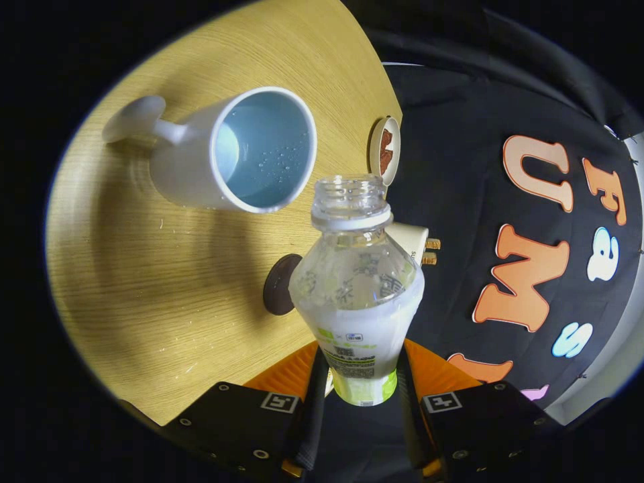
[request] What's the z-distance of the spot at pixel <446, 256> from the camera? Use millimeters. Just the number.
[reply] 586
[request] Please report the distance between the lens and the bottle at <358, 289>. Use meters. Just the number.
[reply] 0.079
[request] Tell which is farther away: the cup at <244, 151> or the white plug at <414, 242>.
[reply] white plug
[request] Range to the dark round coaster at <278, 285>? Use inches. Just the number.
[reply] 12.5
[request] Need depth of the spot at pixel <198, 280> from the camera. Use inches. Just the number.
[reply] 7.5
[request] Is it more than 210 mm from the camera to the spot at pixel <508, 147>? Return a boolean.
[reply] True
